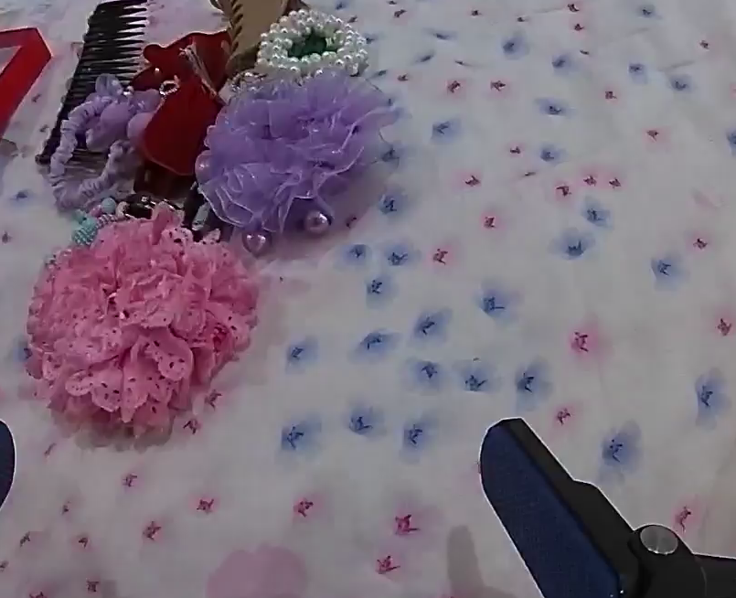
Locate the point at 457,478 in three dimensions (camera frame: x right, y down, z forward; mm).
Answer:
(32, 60, 183)

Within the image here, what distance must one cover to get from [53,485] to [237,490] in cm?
7.6

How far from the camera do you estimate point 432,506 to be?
178 mm

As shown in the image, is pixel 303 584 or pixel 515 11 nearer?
pixel 303 584

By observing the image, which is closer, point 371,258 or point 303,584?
point 303,584

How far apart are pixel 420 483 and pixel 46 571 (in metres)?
0.137

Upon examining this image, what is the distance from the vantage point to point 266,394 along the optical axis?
0.667 ft

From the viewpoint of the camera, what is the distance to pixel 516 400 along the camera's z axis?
0.198m

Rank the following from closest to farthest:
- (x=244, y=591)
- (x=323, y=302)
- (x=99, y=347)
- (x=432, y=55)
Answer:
1. (x=244, y=591)
2. (x=99, y=347)
3. (x=323, y=302)
4. (x=432, y=55)

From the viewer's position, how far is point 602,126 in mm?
255

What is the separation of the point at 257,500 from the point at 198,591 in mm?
37

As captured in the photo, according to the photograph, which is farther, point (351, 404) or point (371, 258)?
point (371, 258)

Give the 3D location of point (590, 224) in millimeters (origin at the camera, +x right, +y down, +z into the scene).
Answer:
(99, -30, 233)

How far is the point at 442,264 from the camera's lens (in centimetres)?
23.4

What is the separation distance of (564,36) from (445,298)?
186 millimetres

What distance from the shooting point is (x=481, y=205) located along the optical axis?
0.811ft

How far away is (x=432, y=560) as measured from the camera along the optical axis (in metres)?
0.167

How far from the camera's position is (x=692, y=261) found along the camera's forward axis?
21.5 cm

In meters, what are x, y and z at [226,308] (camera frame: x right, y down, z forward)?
(-0.054, 0.004, 0.209)

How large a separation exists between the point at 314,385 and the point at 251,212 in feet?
0.239

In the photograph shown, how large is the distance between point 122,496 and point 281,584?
0.067 meters

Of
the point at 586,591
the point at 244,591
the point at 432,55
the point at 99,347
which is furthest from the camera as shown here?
the point at 432,55

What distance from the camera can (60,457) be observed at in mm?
192
